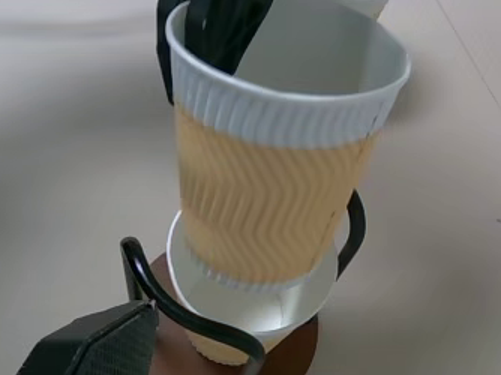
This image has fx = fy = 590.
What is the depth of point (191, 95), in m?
0.16
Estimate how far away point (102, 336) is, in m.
0.08
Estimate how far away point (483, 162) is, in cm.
41.5
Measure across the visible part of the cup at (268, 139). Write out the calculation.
Actual span ≈ 6.0 cm
Edges: (177, 147), (378, 131)
Span in the image = √((378 - 177)² + (147 - 131)²) = 202 px
